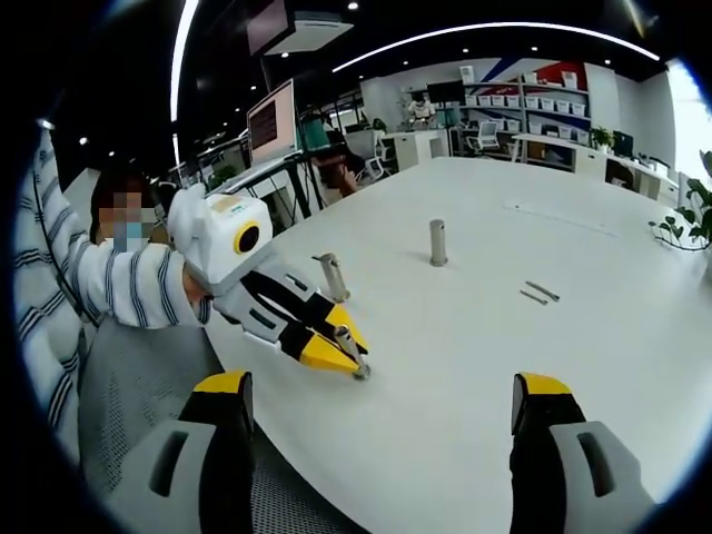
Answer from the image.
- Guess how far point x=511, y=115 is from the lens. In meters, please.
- 3.317 meters, roughly.
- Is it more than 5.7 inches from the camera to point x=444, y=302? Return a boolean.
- True
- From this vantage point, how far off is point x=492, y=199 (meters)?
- 0.501 meters, roughly.
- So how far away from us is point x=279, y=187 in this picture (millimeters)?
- I'd estimate 1911 millimeters.
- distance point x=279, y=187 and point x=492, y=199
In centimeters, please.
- Around 189.1 centimeters.
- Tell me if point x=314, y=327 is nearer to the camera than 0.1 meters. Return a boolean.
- False
